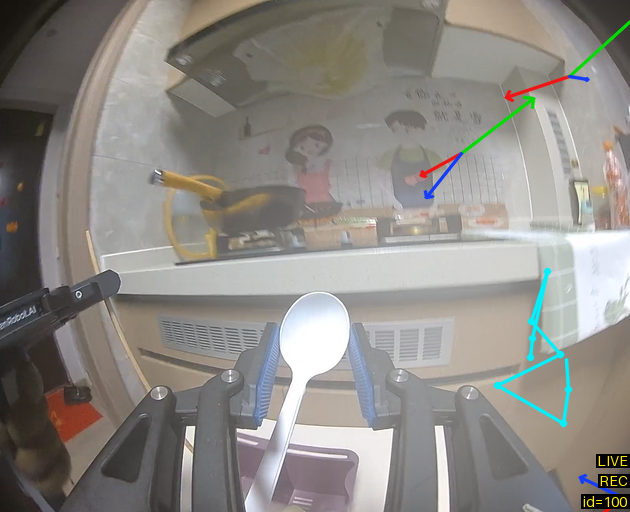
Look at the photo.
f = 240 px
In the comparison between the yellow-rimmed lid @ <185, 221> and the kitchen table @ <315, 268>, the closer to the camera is the kitchen table.
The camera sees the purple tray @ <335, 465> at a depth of 21 cm.
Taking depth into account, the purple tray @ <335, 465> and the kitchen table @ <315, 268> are 26 cm apart.
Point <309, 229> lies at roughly 90 cm from the camera.
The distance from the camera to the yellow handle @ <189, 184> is 44 cm.
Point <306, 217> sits 93 cm from the camera.
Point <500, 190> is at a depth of 71 cm.
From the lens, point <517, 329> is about 28 cm away.
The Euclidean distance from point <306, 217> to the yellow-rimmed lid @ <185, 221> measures 46 cm.
